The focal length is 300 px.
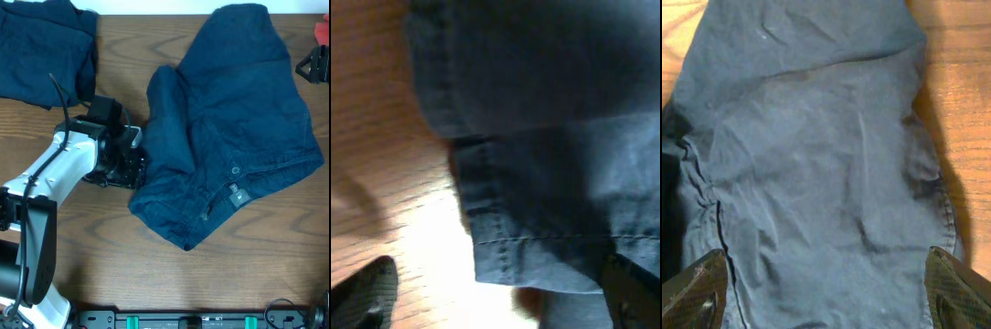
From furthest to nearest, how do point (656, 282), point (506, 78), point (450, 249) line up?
point (450, 249)
point (506, 78)
point (656, 282)

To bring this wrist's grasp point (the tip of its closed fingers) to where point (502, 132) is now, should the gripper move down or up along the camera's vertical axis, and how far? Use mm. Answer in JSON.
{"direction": "up", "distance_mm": 45}

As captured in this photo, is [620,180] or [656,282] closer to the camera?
[656,282]

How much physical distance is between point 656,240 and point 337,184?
115mm

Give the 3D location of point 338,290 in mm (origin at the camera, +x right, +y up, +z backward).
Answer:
(-36, -29, -69)

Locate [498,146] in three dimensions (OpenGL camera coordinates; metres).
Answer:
(0.001, 0.006, -0.104)

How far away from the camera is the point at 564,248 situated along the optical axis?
0.363 feet

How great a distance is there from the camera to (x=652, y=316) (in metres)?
0.067

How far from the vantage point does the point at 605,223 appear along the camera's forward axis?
0.359ft

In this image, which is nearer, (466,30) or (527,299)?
(466,30)

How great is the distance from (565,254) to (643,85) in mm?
66

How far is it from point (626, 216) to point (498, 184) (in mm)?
49

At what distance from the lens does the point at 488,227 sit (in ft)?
0.361

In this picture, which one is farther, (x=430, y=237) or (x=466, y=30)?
(x=430, y=237)

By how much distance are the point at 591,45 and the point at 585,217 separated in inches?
2.37

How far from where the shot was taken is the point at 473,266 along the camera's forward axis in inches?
4.81

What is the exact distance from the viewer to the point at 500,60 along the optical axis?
3.69 inches

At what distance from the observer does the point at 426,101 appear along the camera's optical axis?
0.095 m

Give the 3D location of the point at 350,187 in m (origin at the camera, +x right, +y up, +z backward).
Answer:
(-0.048, -0.008, -0.100)

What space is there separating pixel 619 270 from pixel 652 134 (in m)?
0.049

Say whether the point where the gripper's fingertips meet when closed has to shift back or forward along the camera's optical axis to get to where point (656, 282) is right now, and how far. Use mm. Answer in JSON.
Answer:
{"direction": "back", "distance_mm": 24}

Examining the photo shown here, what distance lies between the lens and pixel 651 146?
0.339 feet

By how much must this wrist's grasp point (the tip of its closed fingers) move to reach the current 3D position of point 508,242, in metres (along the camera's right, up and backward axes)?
(0.004, 0.005, -0.016)

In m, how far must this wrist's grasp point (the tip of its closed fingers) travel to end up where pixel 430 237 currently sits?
0.032

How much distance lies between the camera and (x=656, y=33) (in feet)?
0.301

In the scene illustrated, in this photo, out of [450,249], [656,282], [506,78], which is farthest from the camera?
[450,249]

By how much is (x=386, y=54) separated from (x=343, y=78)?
0.015 m
